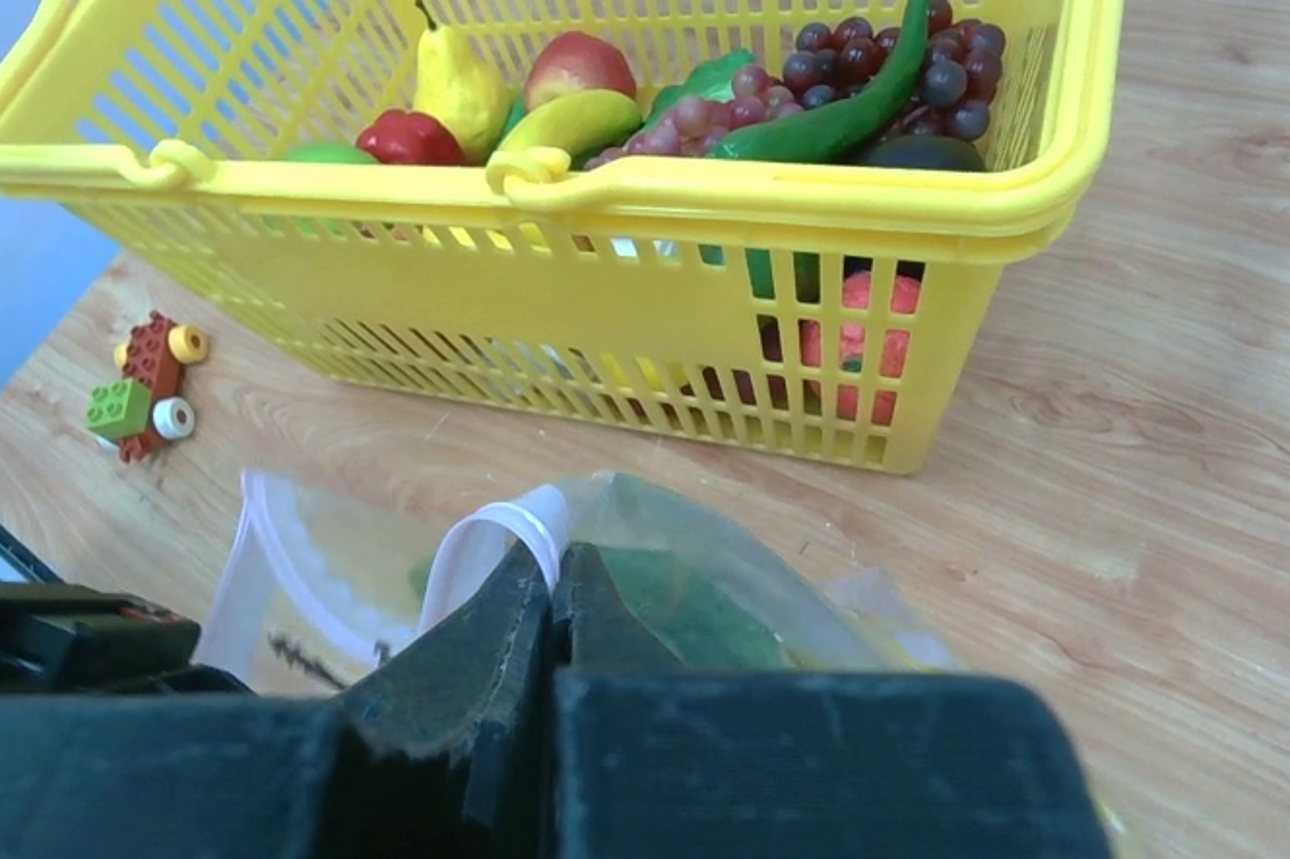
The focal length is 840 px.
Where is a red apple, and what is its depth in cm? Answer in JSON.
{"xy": [579, 64], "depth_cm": 51.3}
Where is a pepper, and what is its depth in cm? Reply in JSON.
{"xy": [408, 138], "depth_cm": 51.2}
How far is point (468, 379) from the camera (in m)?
0.465
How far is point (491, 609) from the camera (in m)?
0.107
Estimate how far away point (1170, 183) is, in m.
0.447
